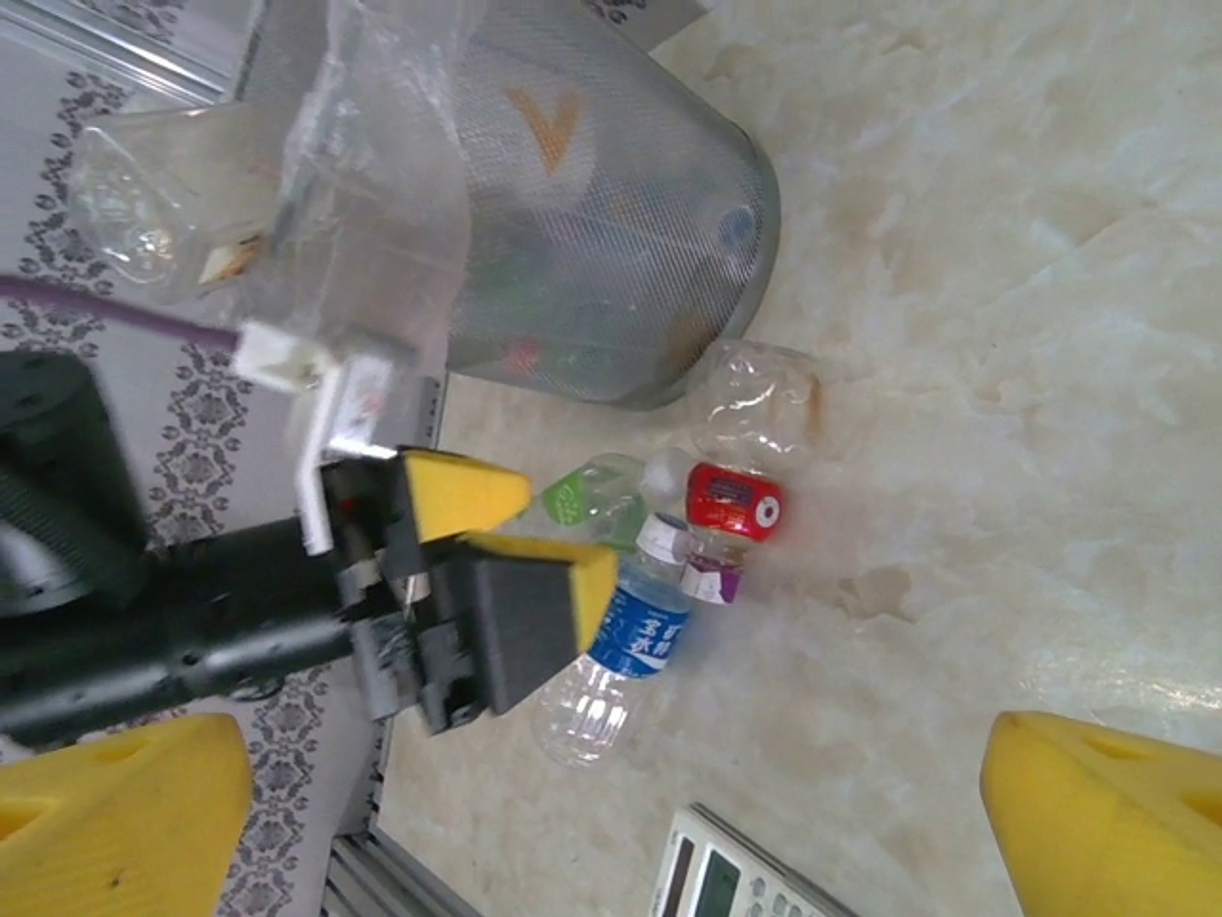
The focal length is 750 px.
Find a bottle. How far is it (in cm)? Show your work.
Pixel: (587, 705)
Endpoints: (553, 758), (688, 541)
Size in the image = √((688 - 553)² + (758 - 541)²) = 256 px
True size ≈ 15.8 cm
Distance from the camera = focal length × true size / size in the image = 750 × 15.8 / 256 = 46.3 cm
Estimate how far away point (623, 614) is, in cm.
43.0
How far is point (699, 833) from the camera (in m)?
0.413
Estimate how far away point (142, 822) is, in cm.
7.4
